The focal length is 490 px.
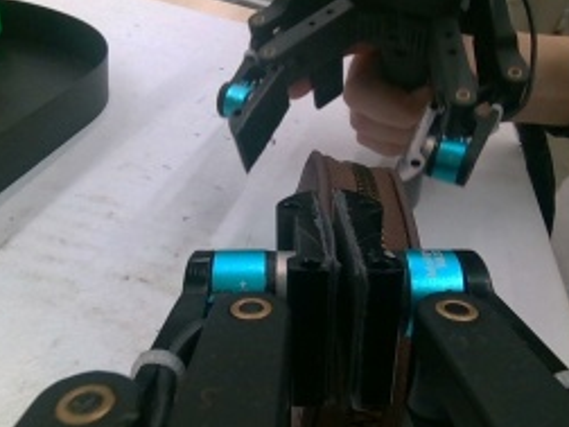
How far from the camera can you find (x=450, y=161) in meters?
0.176

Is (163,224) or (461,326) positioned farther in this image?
(163,224)

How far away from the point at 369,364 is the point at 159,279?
0.474ft

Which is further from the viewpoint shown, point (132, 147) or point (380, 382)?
point (132, 147)

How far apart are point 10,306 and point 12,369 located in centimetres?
2.9

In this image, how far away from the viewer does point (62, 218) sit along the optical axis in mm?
228

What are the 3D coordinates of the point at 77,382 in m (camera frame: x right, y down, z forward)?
(-0.026, 0.021, 0.061)

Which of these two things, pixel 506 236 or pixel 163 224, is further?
pixel 506 236

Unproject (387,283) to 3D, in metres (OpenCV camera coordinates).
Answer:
(0.017, 0.012, 0.080)

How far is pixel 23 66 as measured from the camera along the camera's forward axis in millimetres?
331

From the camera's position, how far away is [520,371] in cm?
6.0

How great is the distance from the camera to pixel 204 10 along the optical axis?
0.503 m

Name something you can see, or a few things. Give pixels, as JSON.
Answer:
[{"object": "pouch", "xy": [396, 211]}]

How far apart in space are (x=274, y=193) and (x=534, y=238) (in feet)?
0.524

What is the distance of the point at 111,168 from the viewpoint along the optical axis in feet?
0.868

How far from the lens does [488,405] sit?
0.180 ft

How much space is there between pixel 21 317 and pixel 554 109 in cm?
31.9

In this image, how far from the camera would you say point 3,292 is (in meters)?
0.190
